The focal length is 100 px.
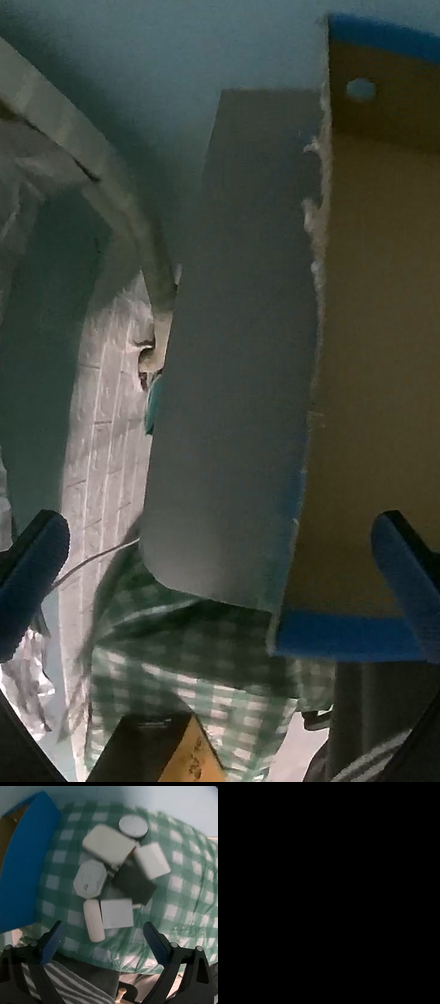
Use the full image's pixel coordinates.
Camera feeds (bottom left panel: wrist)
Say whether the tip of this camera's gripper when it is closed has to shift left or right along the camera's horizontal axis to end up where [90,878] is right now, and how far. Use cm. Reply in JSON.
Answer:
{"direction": "left", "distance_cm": 2.5}

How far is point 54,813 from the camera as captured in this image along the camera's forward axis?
17.1 centimetres

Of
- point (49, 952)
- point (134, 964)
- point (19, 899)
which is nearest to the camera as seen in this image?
point (49, 952)

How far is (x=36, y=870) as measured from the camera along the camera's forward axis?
7.31 inches

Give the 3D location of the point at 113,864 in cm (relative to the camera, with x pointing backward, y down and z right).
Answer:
(-16.7, -5.1, 0.8)

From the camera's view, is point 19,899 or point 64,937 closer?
point 19,899

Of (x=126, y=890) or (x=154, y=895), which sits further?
(x=154, y=895)

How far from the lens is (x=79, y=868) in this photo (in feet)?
0.57

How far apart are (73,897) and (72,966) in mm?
160

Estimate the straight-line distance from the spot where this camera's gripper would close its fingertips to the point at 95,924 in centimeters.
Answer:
3.3

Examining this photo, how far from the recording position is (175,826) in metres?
0.18

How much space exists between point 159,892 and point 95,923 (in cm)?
12.8

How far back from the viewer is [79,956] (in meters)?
0.19

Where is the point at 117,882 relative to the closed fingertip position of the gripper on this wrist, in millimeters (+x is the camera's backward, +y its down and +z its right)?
(-23, -56, 18)

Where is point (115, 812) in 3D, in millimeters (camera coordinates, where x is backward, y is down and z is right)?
(-192, -196, 17)

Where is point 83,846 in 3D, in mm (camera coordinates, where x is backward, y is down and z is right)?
(-172, -89, -46)

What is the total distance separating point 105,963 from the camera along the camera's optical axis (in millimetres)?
182

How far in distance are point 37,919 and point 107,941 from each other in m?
0.17

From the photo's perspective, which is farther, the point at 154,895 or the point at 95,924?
the point at 154,895

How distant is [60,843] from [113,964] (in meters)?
0.29

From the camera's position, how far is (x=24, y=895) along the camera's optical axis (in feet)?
0.54

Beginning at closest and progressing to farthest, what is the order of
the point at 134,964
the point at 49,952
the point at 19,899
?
the point at 49,952 < the point at 19,899 < the point at 134,964

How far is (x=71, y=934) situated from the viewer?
0.19m

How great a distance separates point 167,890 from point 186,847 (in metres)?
0.13

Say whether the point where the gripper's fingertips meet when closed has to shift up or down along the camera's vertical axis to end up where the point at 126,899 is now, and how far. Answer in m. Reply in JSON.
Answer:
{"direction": "up", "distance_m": 0.031}

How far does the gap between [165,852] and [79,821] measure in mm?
210

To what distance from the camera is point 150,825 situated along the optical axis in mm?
185
